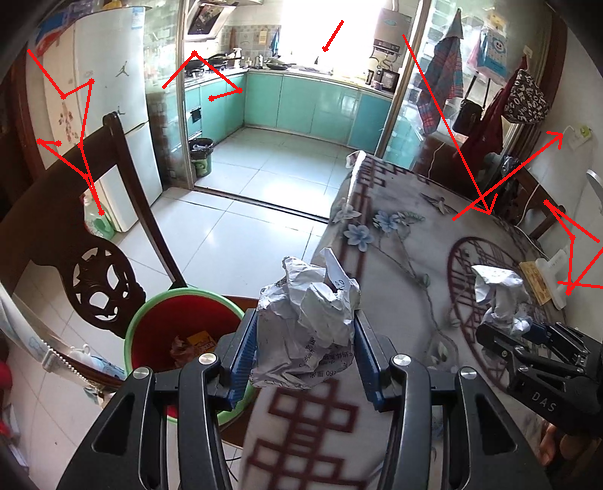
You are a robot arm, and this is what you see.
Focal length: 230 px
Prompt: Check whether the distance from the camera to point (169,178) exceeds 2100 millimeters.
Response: No

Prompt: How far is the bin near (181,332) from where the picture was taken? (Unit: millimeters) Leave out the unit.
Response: 424

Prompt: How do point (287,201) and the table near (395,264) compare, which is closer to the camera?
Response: table near (395,264)

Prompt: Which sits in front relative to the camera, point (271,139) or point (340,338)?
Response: point (340,338)

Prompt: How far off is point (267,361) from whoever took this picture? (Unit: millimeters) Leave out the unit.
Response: 100

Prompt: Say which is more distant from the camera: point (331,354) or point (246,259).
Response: point (246,259)

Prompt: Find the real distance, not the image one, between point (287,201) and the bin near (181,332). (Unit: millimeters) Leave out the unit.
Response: 1328

